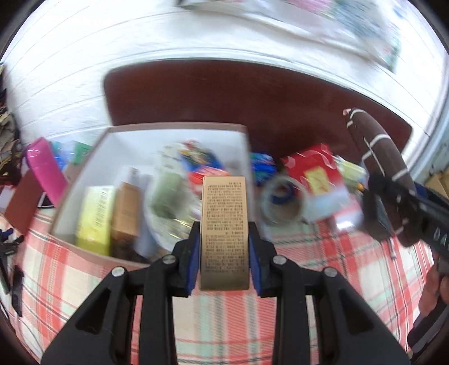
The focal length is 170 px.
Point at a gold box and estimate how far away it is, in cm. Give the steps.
Location: (224, 225)
Endpoints: (200, 233), (248, 233)
Apparent size = 248 - 200 = 48 px
Physical size ≈ 3.0 cm
Distance = focal length * physical size / apparent size = 170 * 3.0 / 48 = 10.6 cm
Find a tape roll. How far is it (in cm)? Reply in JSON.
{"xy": [283, 202], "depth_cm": 32.0}
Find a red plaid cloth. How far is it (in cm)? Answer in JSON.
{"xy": [323, 253], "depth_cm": 28.2}
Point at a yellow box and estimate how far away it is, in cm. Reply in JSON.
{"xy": [95, 216], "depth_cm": 20.8}
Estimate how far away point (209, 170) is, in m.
0.252
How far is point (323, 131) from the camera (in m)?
0.371
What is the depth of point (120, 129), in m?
0.287
